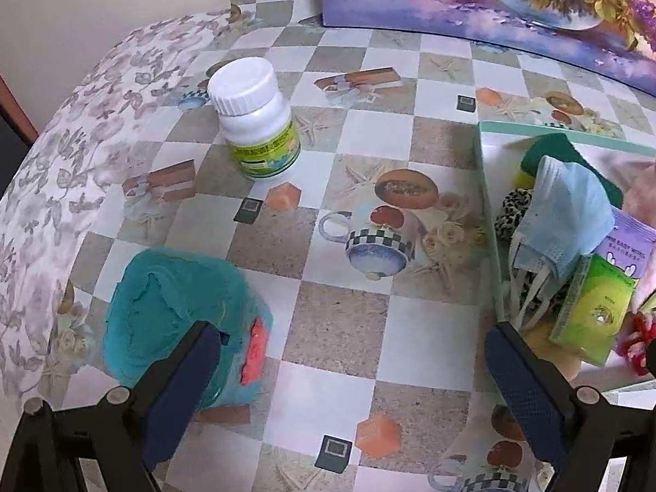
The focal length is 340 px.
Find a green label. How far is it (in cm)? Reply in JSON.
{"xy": [267, 159], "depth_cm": 25.7}
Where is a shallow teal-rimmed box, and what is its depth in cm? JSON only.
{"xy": [503, 144], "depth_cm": 28.7}
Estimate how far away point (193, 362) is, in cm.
8.8
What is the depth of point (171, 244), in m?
0.269
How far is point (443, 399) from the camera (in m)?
0.199
